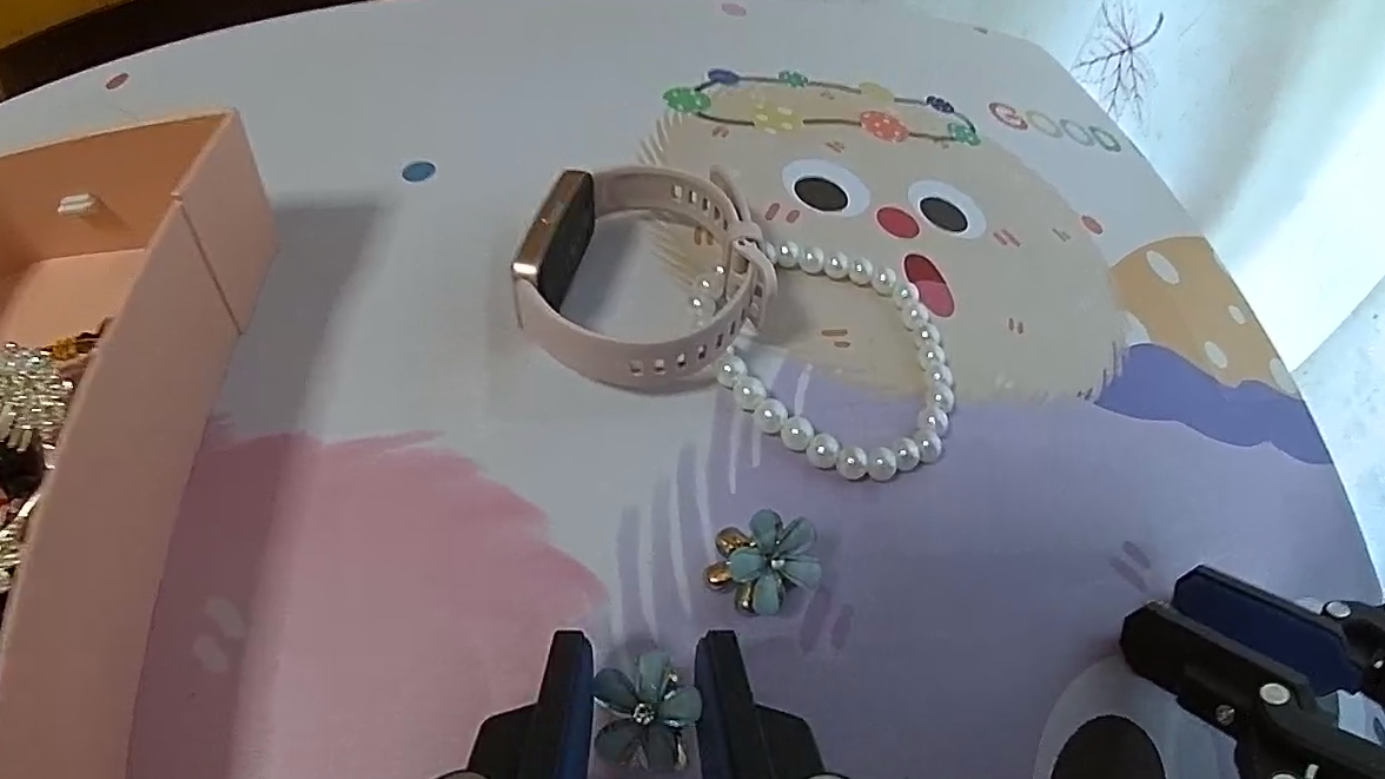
Left/right direction to push the peach box at (x=55, y=692) to the pink watch: right.
Judged by distance to the camera, the peach box at (x=55, y=692) versus the pink watch is closer.
The vertical direction in the picture that takes the peach box at (x=55, y=692) to the pink watch is up.
